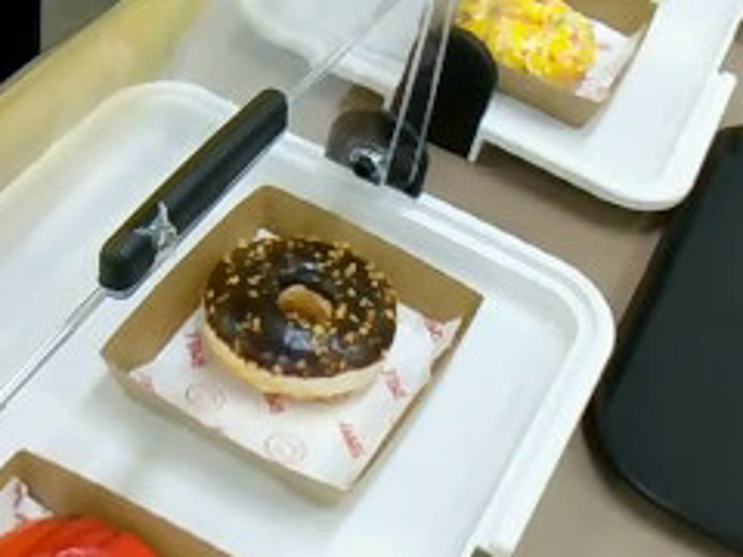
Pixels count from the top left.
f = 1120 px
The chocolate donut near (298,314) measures 8.9 cm across.
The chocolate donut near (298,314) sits 52.4 cm from the camera.
